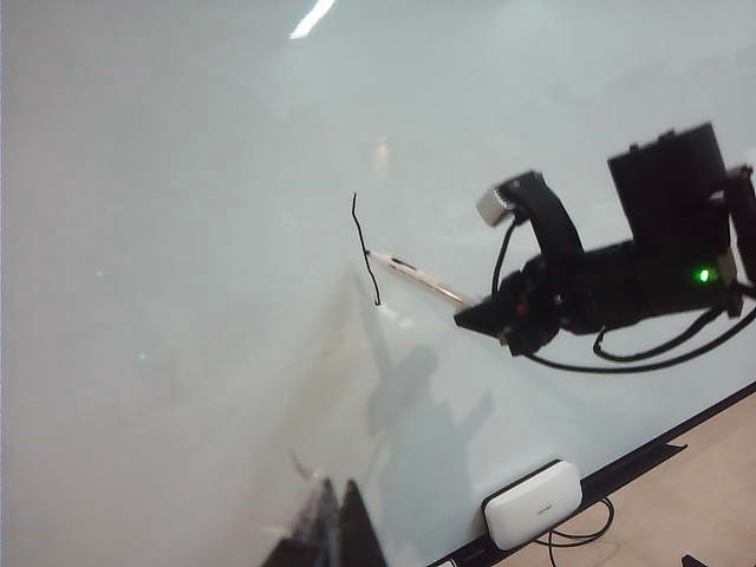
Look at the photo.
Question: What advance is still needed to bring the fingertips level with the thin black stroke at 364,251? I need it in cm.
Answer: In the gripper's forward direction, the gap from the tips to the thin black stroke at 364,251 measures 42.3 centimetres.

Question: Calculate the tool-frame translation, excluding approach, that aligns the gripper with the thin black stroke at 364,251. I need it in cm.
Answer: To line the gripper up with the thin black stroke at 364,251 in its own frame, it should move 1.9 centimetres left and 15.2 centimetres down.

